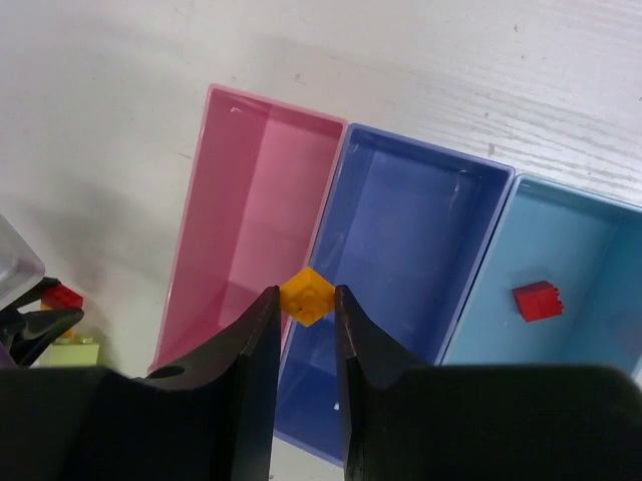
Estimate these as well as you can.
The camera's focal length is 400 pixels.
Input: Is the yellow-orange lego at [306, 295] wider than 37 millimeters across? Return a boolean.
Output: false
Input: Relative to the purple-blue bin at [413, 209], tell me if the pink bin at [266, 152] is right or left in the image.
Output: left
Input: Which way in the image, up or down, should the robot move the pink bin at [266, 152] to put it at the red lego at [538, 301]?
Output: down
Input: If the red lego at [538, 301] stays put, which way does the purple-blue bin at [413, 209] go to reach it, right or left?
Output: right
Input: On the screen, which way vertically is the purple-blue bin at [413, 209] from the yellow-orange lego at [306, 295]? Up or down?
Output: up
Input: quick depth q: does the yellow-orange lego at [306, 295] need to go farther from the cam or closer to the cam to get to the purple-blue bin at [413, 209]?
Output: farther
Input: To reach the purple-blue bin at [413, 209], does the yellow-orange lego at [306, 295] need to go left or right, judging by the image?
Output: right
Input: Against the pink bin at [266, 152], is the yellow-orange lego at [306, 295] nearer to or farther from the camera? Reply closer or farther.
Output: closer
